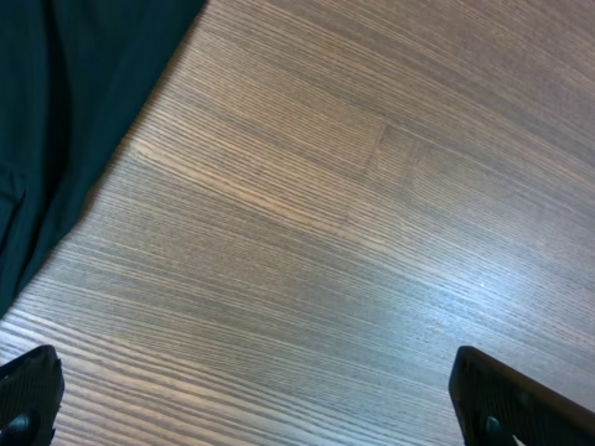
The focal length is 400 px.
closer one (point (x=563, y=21), point (x=295, y=47)): Point (x=295, y=47)
point (x=16, y=141) range from camera: 22.6 cm
distance point (x=16, y=141) to point (x=295, y=376): 25.1 cm
point (x=358, y=426) z-depth: 33.2 cm
camera depth of point (x=295, y=376): 31.0 cm
Euclidean distance point (x=358, y=426) to point (x=563, y=21): 37.7 cm
real distance point (x=295, y=47) to point (x=228, y=284): 17.6 cm
